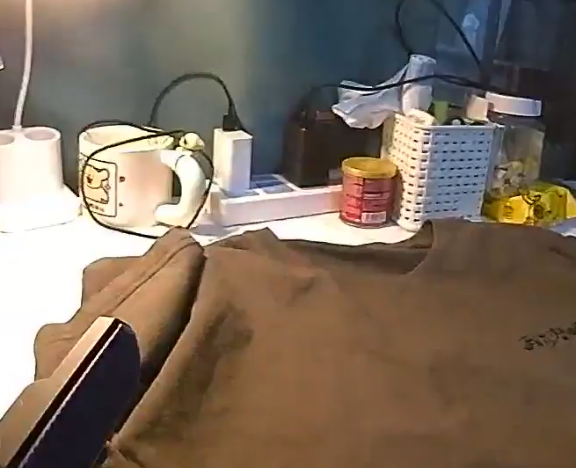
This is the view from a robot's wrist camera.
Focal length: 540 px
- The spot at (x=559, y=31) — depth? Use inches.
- 24.6 in
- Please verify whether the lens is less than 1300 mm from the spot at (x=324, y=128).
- yes
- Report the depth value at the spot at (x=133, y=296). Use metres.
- 0.329 m
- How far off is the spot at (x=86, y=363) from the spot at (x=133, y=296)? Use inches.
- 9.8 in
